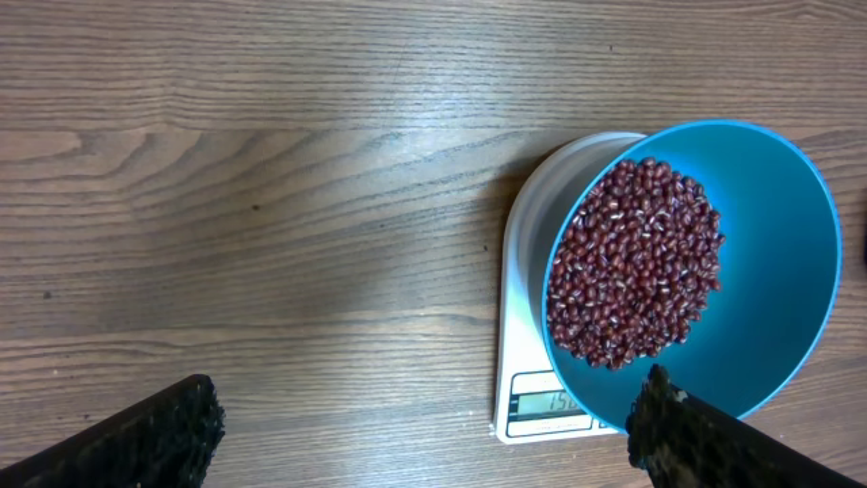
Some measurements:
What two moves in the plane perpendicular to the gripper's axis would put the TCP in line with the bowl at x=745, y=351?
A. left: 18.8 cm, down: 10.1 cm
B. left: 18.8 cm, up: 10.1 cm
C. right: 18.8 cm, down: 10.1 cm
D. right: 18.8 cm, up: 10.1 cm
C
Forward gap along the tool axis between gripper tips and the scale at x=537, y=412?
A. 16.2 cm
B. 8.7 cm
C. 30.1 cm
A
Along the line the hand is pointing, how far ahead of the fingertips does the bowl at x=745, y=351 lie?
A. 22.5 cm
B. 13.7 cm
B
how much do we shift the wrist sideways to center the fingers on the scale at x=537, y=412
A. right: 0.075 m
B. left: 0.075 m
A
